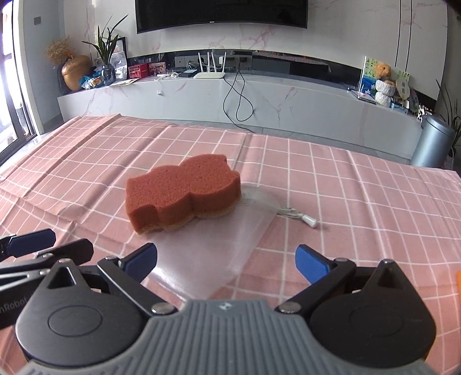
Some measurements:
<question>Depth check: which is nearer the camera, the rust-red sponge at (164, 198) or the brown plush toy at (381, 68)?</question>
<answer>the rust-red sponge</answer>
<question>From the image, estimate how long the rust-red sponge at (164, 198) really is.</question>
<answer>11.3 cm</answer>
